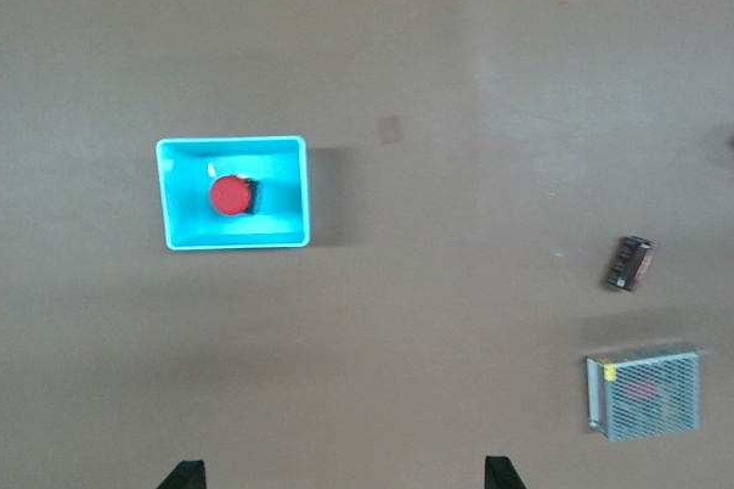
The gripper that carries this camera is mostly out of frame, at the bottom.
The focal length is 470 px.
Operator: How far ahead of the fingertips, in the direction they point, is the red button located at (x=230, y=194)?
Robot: about 31.1 cm
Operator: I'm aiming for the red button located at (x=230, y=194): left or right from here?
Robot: left
